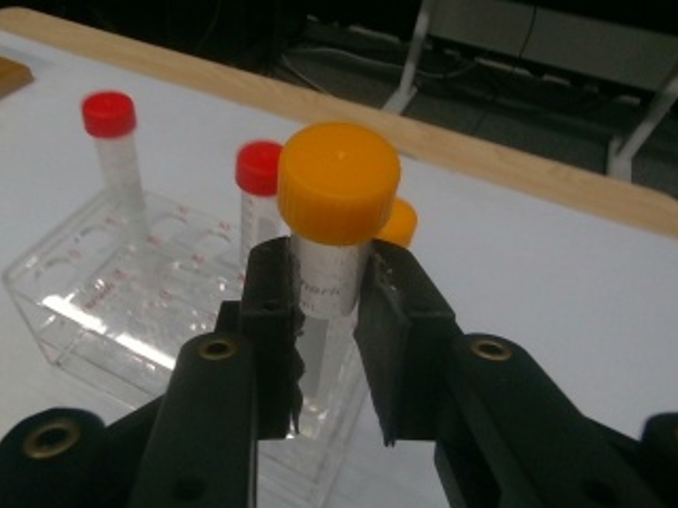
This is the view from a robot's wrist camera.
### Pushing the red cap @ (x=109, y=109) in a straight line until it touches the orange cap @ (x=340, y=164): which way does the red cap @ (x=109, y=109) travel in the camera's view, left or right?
right

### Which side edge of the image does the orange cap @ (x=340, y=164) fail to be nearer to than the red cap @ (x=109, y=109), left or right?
left

